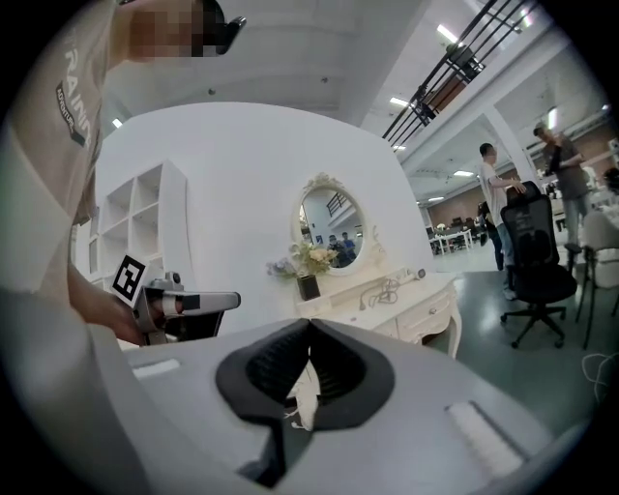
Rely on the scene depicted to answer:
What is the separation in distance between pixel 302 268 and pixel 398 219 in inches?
34.61

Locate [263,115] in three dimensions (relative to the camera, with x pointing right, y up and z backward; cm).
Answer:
(-44.8, 123.4, -106.1)

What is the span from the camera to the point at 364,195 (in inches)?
40.99

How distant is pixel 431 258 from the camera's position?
3.738 feet

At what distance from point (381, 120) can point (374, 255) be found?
5077mm

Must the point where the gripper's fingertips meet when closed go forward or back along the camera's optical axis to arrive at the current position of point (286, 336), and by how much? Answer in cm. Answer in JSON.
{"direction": "back", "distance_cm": 2.5}

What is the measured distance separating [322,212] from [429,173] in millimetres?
4675

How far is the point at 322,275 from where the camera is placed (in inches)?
35.71

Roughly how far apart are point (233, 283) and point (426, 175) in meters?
5.297

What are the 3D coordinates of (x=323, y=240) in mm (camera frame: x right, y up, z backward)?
(85, 45, -1009)

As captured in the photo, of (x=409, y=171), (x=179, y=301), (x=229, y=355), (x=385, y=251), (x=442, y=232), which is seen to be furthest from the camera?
(x=442, y=232)

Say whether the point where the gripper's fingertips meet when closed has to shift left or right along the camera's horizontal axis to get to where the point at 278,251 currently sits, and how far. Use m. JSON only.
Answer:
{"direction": "left", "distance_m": 0.204}

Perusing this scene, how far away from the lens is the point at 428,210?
199.04 inches

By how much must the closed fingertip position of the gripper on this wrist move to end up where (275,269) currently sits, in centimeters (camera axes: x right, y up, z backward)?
(-19.5, -7.3, -69.1)

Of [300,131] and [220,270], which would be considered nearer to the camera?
[220,270]

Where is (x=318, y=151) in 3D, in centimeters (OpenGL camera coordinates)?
(6.0, 77.5, -106.2)

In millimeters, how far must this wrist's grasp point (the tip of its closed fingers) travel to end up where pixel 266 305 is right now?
866

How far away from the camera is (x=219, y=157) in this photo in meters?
0.939

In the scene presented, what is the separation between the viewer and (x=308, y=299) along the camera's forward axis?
2.458 ft

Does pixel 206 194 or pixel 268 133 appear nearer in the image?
pixel 206 194

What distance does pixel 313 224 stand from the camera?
1011 mm

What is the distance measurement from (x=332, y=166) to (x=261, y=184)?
21.78 inches

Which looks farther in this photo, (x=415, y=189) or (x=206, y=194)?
(x=415, y=189)

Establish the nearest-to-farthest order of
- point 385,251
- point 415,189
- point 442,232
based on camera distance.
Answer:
point 385,251 → point 415,189 → point 442,232

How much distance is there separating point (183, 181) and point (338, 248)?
128.7 centimetres

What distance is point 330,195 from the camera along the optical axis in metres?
1.067

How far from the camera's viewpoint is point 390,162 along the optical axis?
120.2 centimetres
